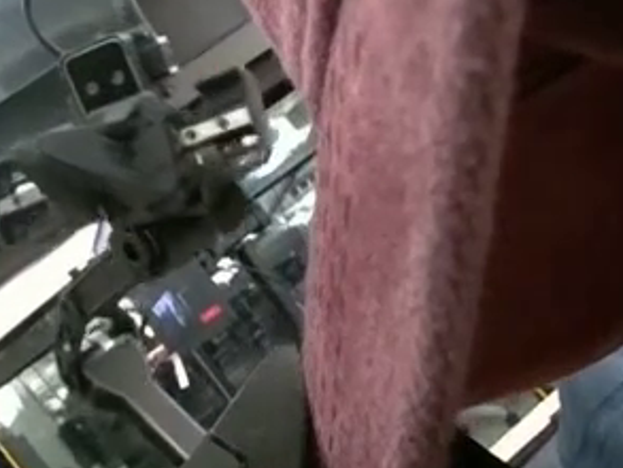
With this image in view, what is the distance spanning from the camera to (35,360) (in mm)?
3454

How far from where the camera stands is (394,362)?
0.207 ft

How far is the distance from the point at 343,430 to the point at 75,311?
2.102 feet

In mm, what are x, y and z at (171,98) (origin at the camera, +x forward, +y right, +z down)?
(419, -86, -82)

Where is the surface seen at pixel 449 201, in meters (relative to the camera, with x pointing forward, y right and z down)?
(0.056, 0.011, -0.003)

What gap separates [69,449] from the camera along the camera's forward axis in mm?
3453

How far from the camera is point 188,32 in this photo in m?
3.37

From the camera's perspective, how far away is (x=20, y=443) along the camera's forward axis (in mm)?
3394

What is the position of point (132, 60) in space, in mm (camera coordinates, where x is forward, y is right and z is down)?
(428, -112, -108)

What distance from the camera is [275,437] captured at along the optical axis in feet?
0.24

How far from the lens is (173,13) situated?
336.0 centimetres

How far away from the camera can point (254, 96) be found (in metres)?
0.40

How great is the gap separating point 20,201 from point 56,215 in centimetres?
2.5

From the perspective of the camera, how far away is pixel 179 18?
3.37 m
